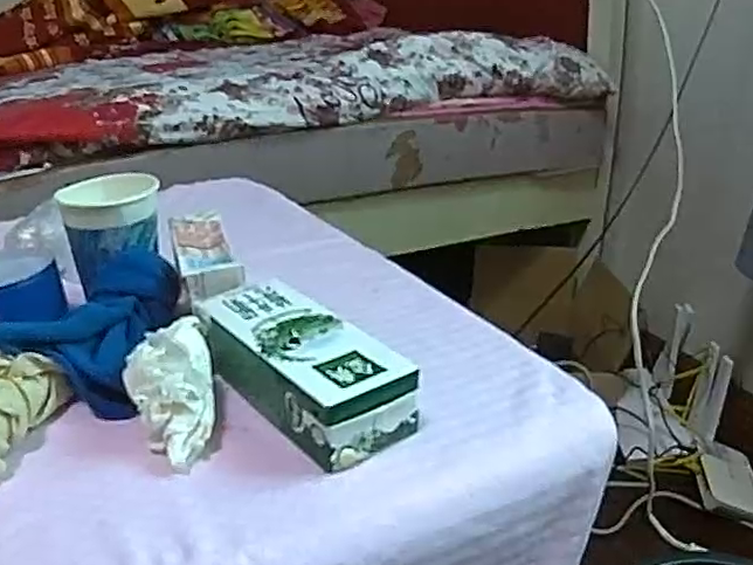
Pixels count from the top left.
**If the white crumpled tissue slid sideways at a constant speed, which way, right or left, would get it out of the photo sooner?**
left

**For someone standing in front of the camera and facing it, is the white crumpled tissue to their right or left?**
right

